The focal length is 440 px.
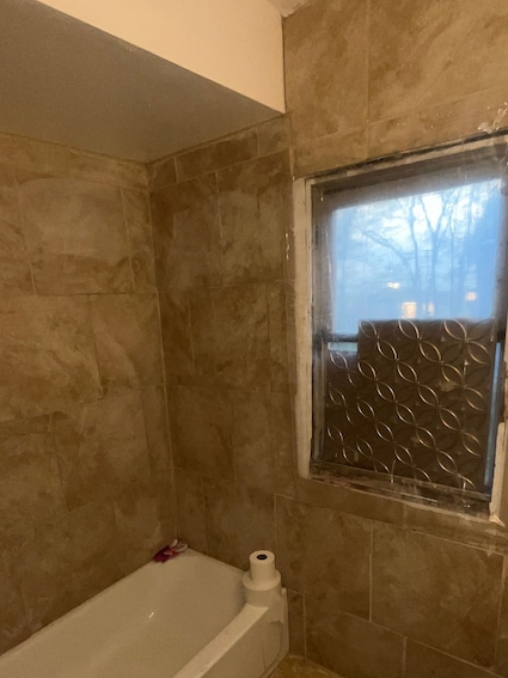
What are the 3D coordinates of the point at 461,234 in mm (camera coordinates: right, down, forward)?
(568, -272, 1225)

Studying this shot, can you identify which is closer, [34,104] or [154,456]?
[34,104]

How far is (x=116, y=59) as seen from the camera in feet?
3.81

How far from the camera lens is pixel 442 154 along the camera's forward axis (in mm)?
1244

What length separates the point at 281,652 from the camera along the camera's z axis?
1.64m

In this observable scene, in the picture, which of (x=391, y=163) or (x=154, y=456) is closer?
(x=391, y=163)

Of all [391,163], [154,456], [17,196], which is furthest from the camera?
[154,456]

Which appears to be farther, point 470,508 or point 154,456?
point 154,456

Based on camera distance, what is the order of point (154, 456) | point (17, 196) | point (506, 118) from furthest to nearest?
1. point (154, 456)
2. point (17, 196)
3. point (506, 118)

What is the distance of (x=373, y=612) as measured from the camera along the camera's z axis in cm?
139

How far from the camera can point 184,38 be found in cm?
120

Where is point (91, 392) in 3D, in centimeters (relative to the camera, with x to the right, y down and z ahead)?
(-63, 22, 173)

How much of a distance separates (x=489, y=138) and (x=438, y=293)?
15.3 inches

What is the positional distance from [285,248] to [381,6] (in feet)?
2.15

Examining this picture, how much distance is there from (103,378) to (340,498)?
3.36ft

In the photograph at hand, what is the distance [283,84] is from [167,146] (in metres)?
0.49

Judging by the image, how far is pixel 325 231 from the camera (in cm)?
148

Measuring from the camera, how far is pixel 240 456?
5.66 feet

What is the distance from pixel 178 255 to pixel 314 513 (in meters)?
1.14

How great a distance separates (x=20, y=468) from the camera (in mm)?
1516

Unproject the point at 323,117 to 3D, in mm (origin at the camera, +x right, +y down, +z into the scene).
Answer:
(214, -644, 1428)

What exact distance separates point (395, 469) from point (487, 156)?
906 mm

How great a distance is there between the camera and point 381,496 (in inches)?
53.1
